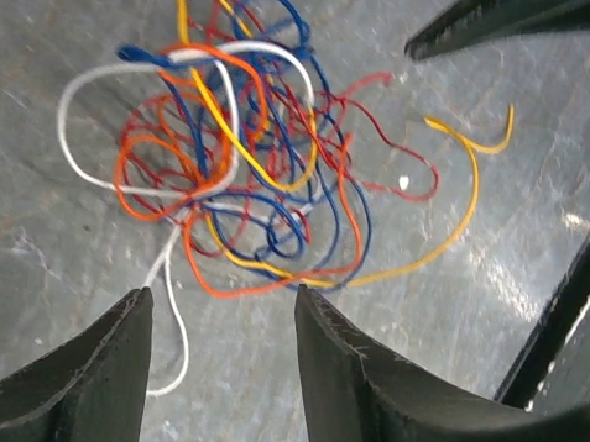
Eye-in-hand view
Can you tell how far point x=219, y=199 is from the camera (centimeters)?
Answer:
Point x=219, y=199 sits 24.1cm from the camera.
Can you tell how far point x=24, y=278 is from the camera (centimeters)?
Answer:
The depth of point x=24, y=278 is 19.9cm.
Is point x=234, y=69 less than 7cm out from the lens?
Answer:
No
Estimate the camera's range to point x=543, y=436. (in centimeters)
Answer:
The distance from the camera to point x=543, y=436 is 4.0cm.
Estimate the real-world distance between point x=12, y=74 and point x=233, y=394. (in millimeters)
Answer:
The real-world distance between point x=12, y=74 and point x=233, y=394 is approximately 171mm.
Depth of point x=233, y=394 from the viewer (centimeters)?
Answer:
In camera coordinates, point x=233, y=394 has a depth of 25.3cm.
